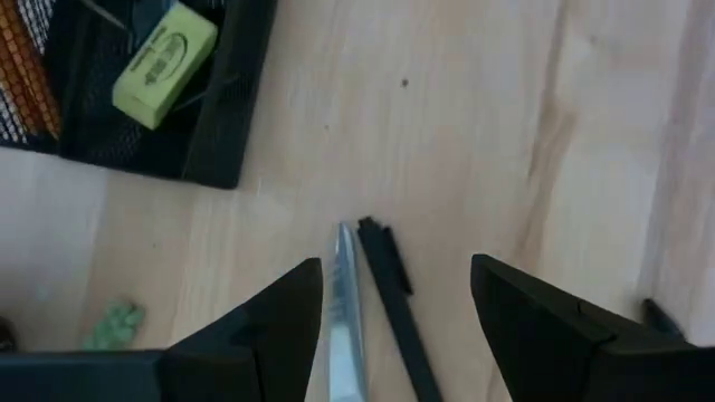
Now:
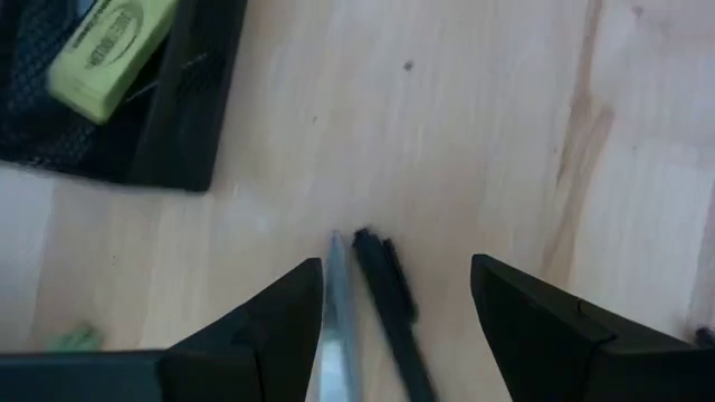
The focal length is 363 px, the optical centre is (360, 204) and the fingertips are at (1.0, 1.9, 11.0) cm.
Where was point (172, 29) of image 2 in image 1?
[213, 54]
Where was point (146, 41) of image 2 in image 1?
[190, 64]
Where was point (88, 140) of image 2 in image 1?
[140, 143]
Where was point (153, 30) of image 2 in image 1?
[196, 55]
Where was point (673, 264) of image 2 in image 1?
[623, 247]
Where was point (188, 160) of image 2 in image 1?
[220, 161]
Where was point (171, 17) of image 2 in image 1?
[210, 45]
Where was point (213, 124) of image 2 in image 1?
[242, 130]
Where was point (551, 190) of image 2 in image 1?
[523, 186]
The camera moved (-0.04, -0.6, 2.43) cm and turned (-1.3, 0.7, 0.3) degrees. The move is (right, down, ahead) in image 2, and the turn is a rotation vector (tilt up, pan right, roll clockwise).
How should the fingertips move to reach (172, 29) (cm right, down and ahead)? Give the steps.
Same point in image 1: (213, 54)
Lens distortion: small
Without the rotation = (213, 54) rotated by (1.3, -0.7, -0.3) degrees = (206, 44)
Disparity in x = 206 − 172 = 34 px
Pixels from centre = 206 − 360 = -154 px
Depth = (focal length × move right − pixels from centre × move ahead) / disparity = (363 × (-0.04) − (-154) × 2.43) / 34 = (-14.52 − (-374.22)) / 34 = 359.7 / 34 = 10.6 cm
Right of the camera = (x − centre x) × depth / focal length = (172 − 360) × 10.6 / 363 = -5.5 cm
Down from the camera = (y − centre y) × depth / focal length = (29 − 204) × 10.6 / 363 = -5.1 cm
From the fingertips = (right, down, depth) − fingertips = (-5.5, -5.1, 10.6) − (1.0, 1.9, 11.0) = (-6.5, -7.0, -0.4) cm
Between the fingers? no
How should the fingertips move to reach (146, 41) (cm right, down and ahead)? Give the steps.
Same point in image 1: (190, 64)
Lens distortion: small
Without the rotation = (190, 64) rotated by (1.3, -0.7, -0.3) degrees = (182, 55)
Disparity in x = 182 − 146 = 36 px
Pixels from centre = 182 − 360 = -178 px
Depth = (focal length × move right − pixels from centre × move ahead) / disparity = (363 × (-0.04) − (-178) × 2.43) / 36 = (-14.52 − (-432.54)) / 36 = 418.02 / 36 = 11.6 cm
Right of the camera = (x − centre x) × depth / focal length = (146 − 360) × 11.6 / 363 = -6.8 cm
Down from the camera = (y − centre y) × depth / focal length = (41 − 204) × 11.6 / 363 = -5.2 cm
From the fingertips = (right, down, depth) − fingertips = (-6.8, -5.2, 11.6) − (1.0, 1.9, 11.0) = (-7.8, -7.1, 0.6) cm
Between the fingers? no
